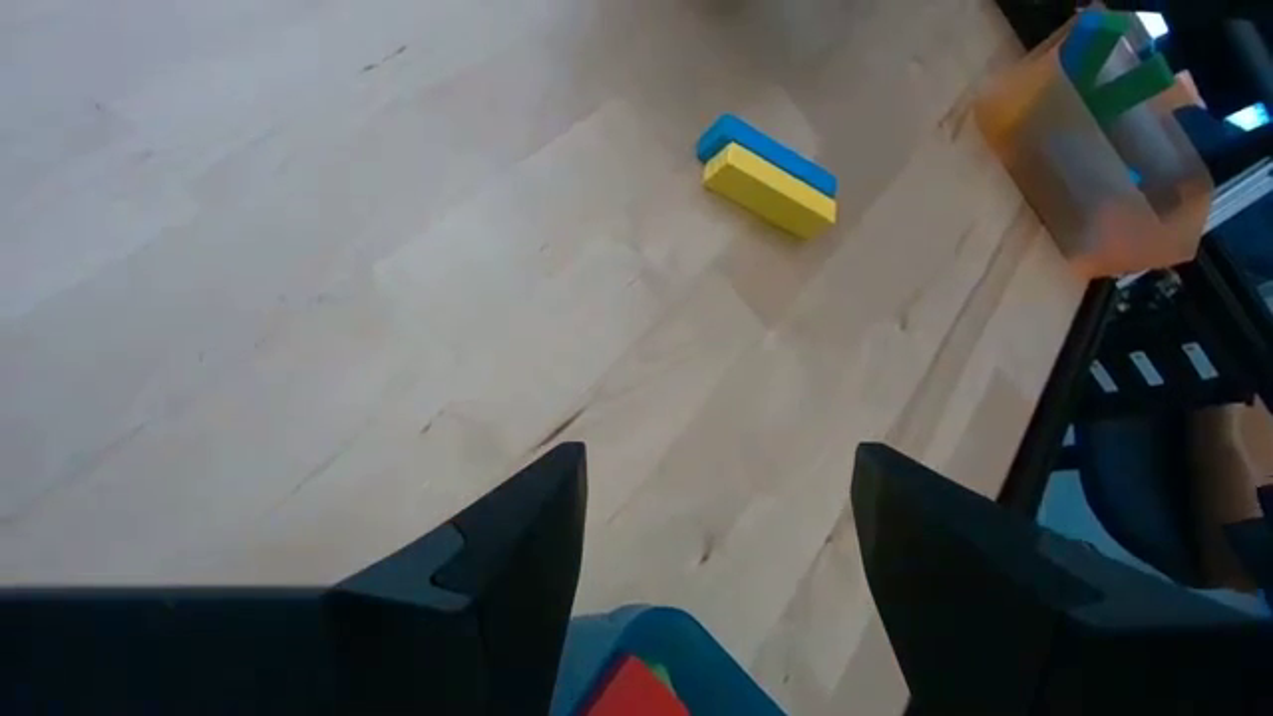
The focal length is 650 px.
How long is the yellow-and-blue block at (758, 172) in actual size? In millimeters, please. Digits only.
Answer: 83
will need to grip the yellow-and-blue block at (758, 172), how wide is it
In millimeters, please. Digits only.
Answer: 37
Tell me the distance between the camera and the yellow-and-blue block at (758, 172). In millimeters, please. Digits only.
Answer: 329
